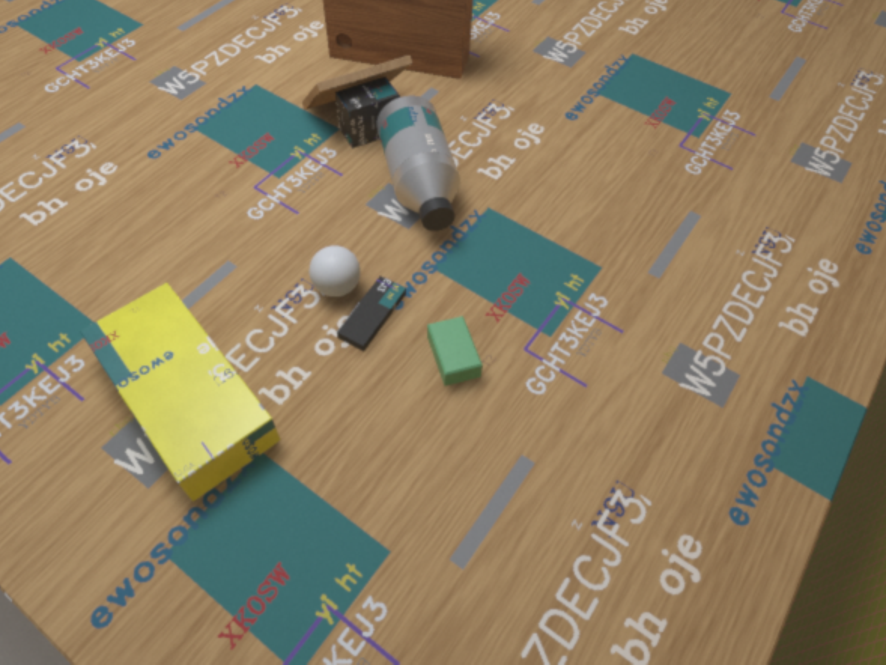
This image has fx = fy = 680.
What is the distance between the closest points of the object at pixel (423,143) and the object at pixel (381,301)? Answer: 58 mm
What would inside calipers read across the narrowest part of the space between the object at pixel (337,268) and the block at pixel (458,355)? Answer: 72 mm
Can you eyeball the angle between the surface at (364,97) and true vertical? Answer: 89°
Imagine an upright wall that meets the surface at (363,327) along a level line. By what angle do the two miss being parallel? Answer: 89°
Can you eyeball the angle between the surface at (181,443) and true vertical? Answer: 90°
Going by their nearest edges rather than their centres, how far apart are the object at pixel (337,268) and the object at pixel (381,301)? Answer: 11 mm
